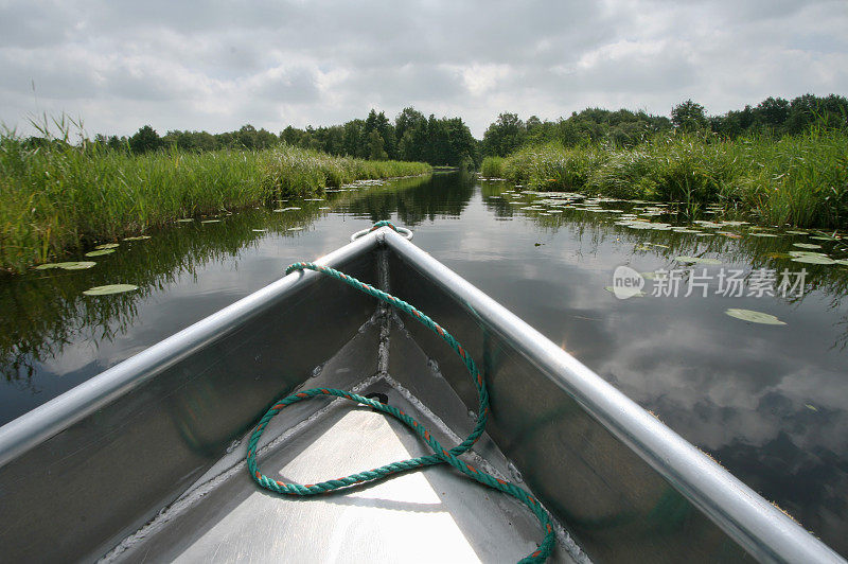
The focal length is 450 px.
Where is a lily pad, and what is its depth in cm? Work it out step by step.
Position in the image: (67, 265)
Edges: (35, 267), (96, 263)
Span in the image = √((96 − 35)² + (267 − 263)²) = 61 px
True span ≈ 27.0 cm
Depth = focal length × true span / span in the image = 450 × 27.0 / 61 = 199.2 cm
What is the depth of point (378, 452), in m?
0.967
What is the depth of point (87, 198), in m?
2.270
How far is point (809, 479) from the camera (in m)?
0.954
